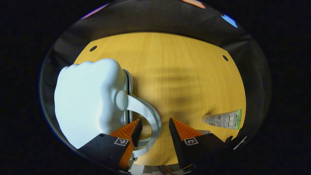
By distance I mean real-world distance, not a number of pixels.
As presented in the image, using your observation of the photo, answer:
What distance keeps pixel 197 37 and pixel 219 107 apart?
503mm

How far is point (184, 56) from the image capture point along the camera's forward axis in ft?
0.974

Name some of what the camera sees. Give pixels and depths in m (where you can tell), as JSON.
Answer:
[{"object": "wooden table", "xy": [182, 73], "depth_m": 0.265}, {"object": "pale blue cloud-shaped suitcase", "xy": [87, 97]}]

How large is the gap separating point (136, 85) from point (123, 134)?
0.176 meters

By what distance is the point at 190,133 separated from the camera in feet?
0.270

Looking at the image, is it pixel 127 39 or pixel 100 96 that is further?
pixel 127 39

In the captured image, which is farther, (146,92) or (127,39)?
(127,39)

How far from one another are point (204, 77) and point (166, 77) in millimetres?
170

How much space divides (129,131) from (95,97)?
74 mm

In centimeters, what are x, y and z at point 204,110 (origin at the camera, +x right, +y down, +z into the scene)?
(17.6, 8.6, 22.5)

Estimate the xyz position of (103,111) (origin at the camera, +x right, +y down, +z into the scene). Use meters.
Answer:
(-0.074, 0.037, 0.089)

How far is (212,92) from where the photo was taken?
0.251 metres

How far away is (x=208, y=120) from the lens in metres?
0.162

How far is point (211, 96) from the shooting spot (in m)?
0.244

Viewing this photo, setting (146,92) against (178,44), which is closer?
(146,92)

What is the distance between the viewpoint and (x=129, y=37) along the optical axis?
1.119ft

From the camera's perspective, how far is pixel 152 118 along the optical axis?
13.5 centimetres

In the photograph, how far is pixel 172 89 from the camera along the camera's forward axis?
242 mm
